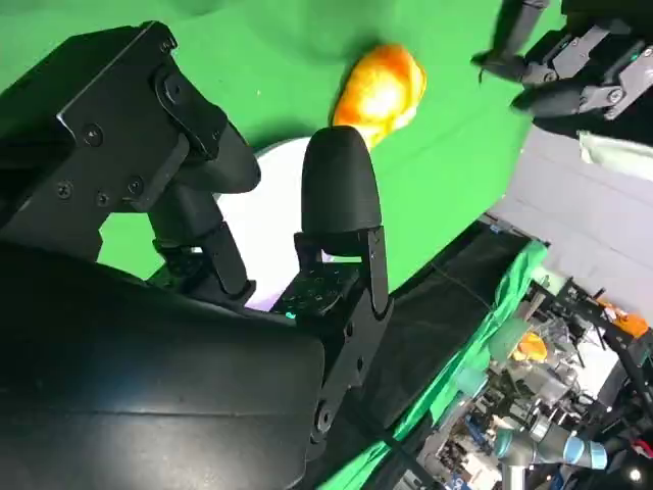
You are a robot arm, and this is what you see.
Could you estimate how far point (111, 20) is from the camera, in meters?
Around 0.185 m
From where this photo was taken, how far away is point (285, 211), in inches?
Around 12.8 in
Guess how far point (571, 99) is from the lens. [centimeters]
Around 21.5 cm
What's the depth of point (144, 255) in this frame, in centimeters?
Around 26.1 cm
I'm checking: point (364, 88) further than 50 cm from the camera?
No
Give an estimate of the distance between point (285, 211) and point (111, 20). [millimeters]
Around 173 mm
